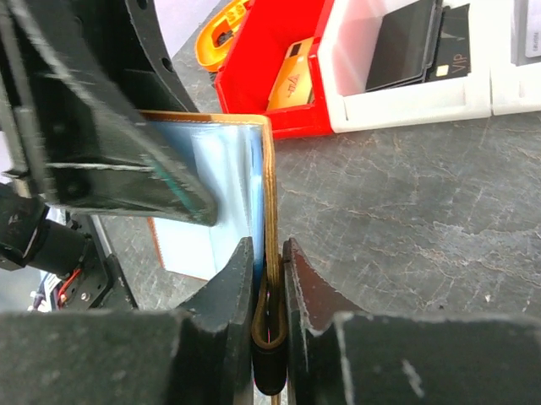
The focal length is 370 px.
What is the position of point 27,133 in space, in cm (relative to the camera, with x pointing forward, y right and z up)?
(16.0, -10.6, 3.0)

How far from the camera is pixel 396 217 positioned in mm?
277

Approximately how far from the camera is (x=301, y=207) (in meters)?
0.334

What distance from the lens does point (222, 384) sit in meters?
0.059

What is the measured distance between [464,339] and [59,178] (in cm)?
17.9

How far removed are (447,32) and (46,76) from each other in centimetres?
31.8

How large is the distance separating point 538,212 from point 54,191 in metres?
0.273

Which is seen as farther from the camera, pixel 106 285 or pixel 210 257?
pixel 106 285

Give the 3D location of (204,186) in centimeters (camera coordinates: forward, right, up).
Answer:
(16.8, -3.0, 0.8)

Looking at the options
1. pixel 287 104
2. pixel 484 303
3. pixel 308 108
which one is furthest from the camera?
pixel 287 104

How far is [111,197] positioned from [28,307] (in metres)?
0.478

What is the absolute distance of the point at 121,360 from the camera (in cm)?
3.2

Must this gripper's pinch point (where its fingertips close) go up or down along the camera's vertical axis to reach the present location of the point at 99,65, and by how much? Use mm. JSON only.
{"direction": "up", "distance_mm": 80}

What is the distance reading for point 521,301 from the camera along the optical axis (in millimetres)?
209

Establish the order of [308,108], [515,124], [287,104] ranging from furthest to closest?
[287,104]
[308,108]
[515,124]

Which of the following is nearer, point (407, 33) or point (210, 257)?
point (210, 257)

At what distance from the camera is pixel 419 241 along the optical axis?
258mm

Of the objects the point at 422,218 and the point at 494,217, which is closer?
the point at 494,217

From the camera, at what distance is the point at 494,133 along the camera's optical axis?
264 millimetres

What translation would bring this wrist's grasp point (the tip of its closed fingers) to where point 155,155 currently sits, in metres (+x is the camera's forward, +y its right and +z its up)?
(0.009, -0.050, 0.038)

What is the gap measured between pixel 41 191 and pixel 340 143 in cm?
24.9

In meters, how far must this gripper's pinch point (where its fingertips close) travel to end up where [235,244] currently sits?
0.031

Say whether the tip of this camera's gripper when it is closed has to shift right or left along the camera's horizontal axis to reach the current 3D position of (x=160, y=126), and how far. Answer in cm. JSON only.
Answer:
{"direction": "left", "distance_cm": 5.0}

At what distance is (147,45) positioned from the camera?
0.594ft

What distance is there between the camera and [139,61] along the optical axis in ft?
0.588

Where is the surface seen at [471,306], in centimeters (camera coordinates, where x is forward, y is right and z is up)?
(22.2, 12.3, -6.4)

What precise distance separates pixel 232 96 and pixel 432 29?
7.73 inches
